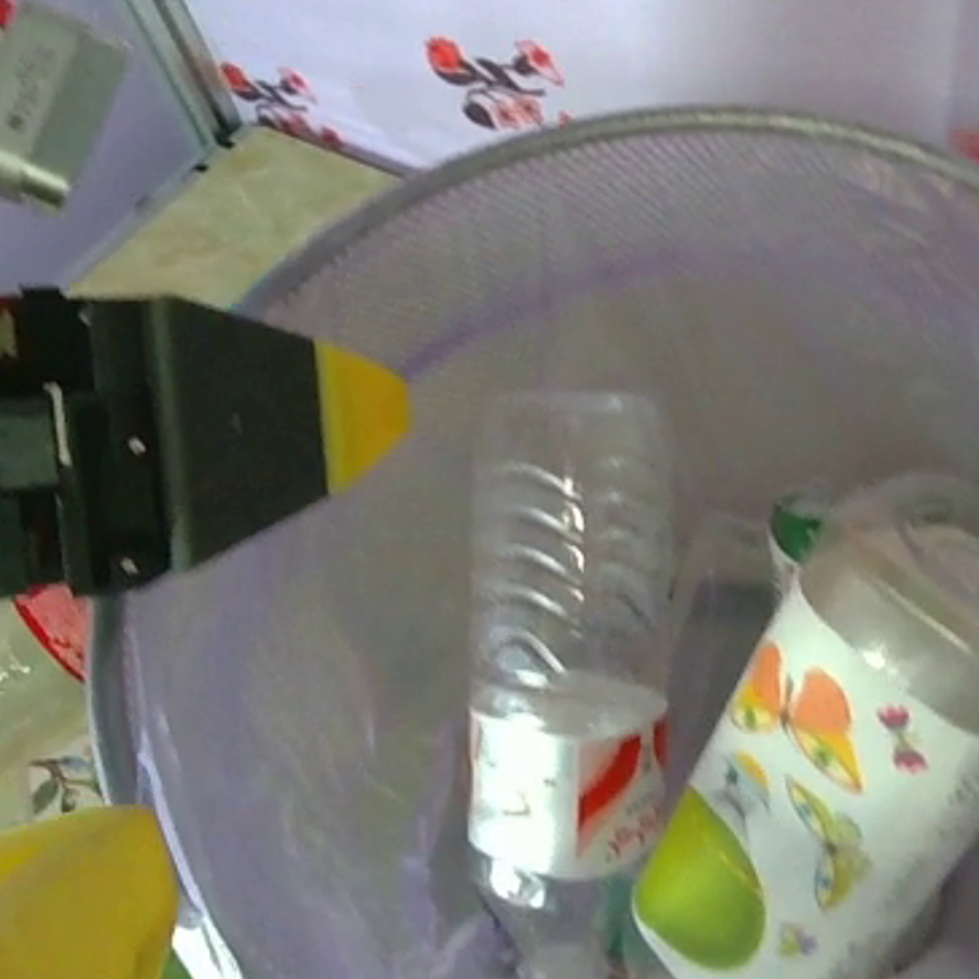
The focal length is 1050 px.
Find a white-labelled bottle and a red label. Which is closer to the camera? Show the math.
White-labelled bottle: pixel (913, 668), depth ≈ 25.2 cm
Red label: pixel (57, 628), depth ≈ 49.4 cm
Comparison: 25.2 < 49.4
Closer to the camera: white-labelled bottle
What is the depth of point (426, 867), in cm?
33.7
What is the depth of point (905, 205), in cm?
29.6
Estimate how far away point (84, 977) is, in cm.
8.1
